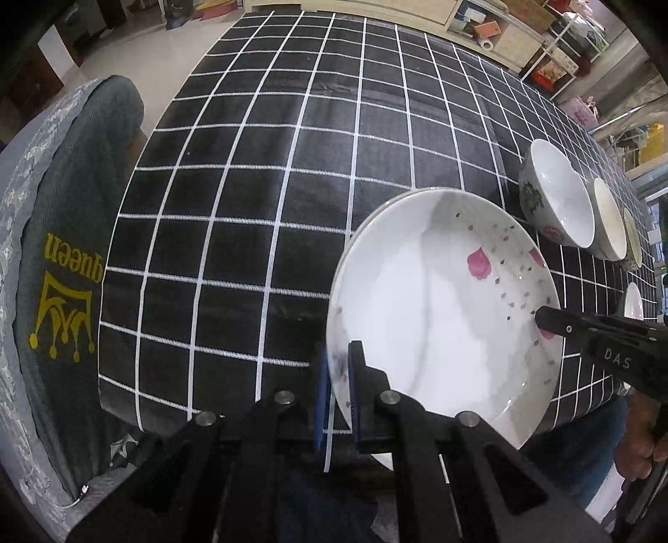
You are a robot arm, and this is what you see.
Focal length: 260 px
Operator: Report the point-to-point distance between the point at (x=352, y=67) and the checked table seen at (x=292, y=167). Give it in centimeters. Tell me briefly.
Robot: I get 16.9 cm.
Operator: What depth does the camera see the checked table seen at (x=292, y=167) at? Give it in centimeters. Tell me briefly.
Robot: 18.7 cm, roughly.
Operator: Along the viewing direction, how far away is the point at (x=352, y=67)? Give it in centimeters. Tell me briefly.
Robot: I'd estimate 21.9 cm.
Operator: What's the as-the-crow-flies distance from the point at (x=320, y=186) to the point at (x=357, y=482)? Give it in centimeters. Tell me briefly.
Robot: About 23.2 cm, straight-line.
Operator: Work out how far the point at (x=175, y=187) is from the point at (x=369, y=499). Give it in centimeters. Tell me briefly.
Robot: Somewhere around 30.2 cm.
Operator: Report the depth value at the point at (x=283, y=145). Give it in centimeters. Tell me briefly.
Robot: Estimated at 18.9 cm.
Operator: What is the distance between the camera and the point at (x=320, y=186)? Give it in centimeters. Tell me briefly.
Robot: I'd estimate 18.7 cm.
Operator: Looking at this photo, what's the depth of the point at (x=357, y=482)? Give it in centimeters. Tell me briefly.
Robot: I'd say 15.1 cm.
